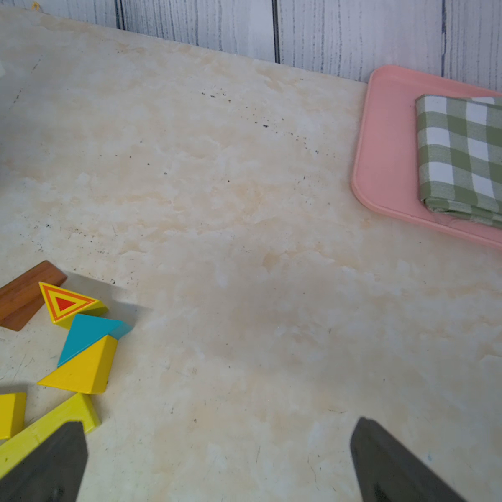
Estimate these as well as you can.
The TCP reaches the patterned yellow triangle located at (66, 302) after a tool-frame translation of 128mm left, 39mm down and 130mm forward.
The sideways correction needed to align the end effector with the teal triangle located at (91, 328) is 104mm left.
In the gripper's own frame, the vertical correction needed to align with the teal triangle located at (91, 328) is 52mm down.
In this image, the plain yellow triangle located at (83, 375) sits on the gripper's left.
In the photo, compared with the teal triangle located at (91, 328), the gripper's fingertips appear lower.
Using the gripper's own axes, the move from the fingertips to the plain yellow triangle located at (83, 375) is 106mm left, 75mm down and 92mm forward.
